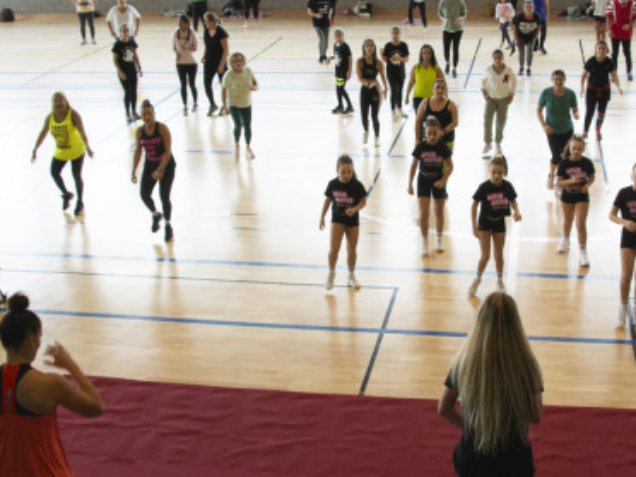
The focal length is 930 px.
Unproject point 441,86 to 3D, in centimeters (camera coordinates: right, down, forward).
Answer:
(153, -188, 1139)

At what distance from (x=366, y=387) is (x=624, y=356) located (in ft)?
7.90

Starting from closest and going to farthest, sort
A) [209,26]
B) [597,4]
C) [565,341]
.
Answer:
[565,341] → [209,26] → [597,4]

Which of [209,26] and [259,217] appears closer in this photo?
[259,217]

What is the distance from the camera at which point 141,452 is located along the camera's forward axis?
24.2 ft

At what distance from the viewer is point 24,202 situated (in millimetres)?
13439

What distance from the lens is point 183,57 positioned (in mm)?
16849

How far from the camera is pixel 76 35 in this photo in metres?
27.6

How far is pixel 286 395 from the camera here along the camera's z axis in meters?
8.09

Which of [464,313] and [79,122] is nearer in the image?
[464,313]

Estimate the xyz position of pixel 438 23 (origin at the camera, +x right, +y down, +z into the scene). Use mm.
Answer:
(3512, -6280, 26784)

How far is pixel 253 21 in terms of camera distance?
28.2 meters

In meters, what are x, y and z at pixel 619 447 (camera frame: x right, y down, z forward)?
(2.29, 1.58, 7.06)

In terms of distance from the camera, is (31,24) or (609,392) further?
(31,24)

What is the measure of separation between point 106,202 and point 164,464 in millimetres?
6655

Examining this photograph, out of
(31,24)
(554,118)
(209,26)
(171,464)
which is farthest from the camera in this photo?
(31,24)

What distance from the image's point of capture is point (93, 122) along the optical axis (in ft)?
57.2

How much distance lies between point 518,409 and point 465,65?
17.1 meters

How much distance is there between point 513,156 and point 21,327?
1092cm

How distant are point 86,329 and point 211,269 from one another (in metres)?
1.77

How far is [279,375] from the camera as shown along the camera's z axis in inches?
335

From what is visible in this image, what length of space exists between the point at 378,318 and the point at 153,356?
7.34 feet

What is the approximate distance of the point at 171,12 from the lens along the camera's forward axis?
97.9ft
